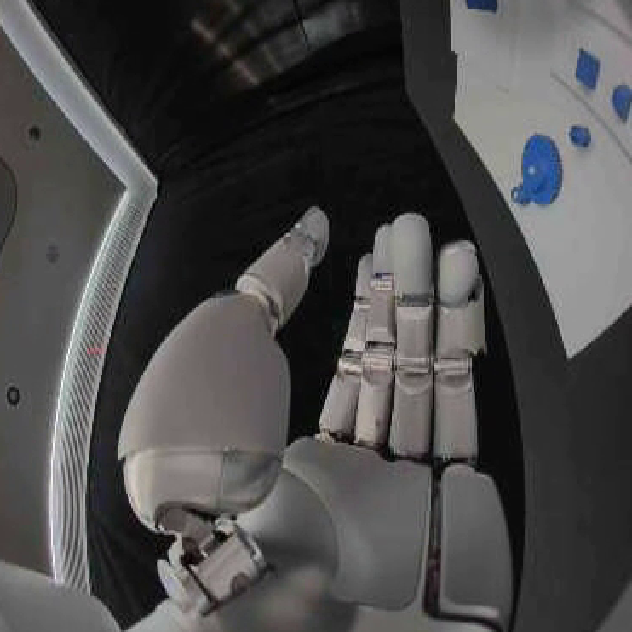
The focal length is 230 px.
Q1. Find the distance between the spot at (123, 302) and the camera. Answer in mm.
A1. 1195 mm

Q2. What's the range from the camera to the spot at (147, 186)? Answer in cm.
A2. 134.3 cm

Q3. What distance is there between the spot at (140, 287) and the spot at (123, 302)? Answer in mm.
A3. 218 mm

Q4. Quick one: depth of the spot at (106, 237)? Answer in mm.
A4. 1077 mm

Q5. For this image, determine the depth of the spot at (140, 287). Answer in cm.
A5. 114.9 cm

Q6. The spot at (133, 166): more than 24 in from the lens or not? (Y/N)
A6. Y

